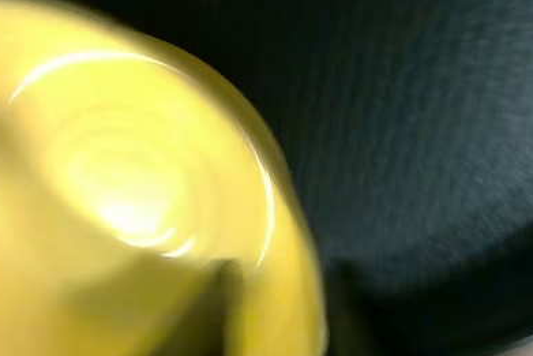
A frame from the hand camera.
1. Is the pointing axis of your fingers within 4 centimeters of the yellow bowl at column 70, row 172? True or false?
False
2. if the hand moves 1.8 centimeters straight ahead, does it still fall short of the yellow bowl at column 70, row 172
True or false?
True
